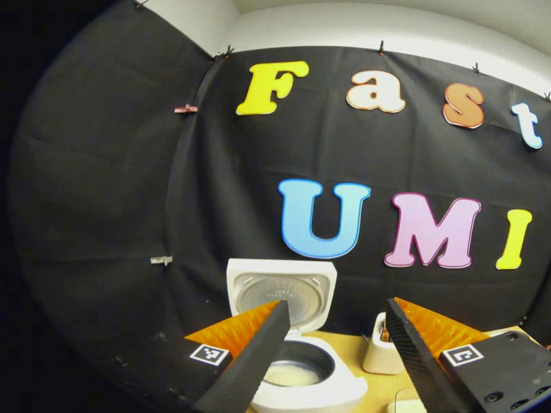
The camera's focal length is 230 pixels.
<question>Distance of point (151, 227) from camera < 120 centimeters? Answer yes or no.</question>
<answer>yes</answer>
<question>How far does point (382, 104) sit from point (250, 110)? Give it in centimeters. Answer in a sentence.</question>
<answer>The distance is about 53.4 centimeters.</answer>
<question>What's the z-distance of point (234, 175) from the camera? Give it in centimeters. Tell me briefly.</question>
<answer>Maybe 87.4 centimeters.</answer>
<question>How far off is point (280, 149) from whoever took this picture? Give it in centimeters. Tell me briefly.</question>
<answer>81.9 centimeters, roughly.</answer>
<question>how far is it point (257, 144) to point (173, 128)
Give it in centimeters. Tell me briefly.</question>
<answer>Roughly 42.0 centimeters.</answer>
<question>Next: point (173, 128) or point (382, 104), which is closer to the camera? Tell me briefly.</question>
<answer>Point (382, 104).</answer>
